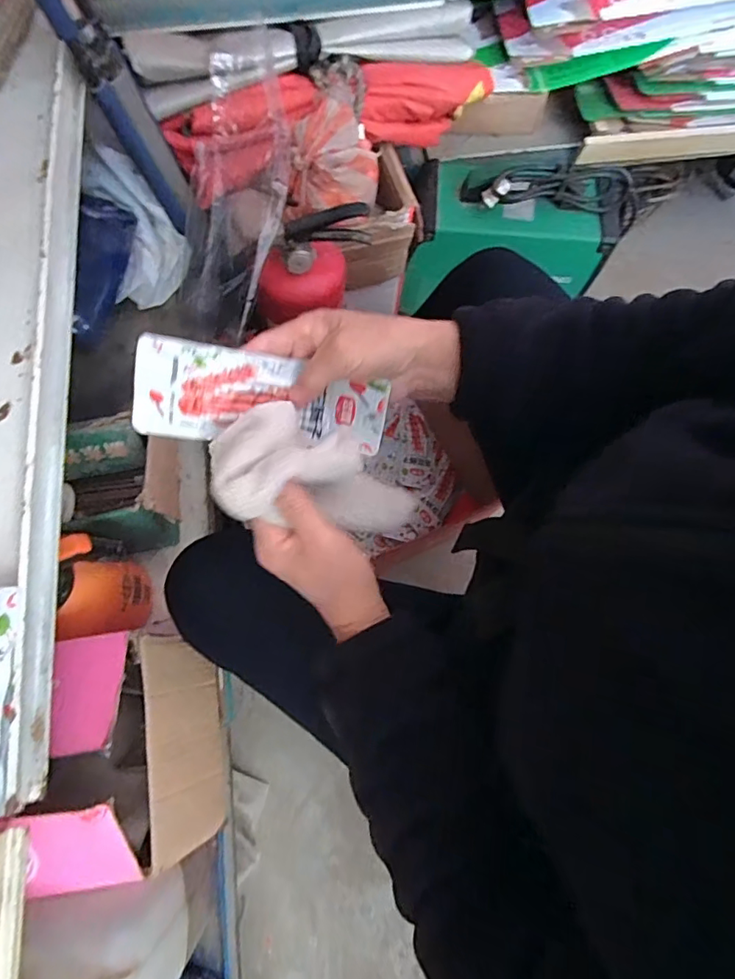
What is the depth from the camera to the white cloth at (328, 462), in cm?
35.2
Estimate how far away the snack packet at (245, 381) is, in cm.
36.4
